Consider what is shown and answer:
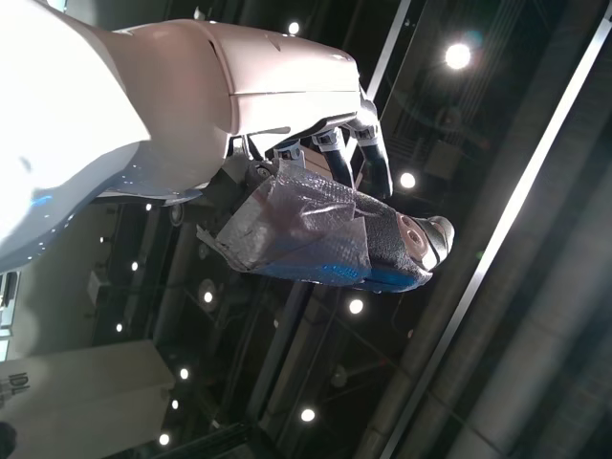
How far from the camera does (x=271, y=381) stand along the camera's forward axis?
33.31 inches

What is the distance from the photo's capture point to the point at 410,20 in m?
0.656

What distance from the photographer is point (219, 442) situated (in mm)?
823

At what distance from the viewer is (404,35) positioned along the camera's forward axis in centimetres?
65.9
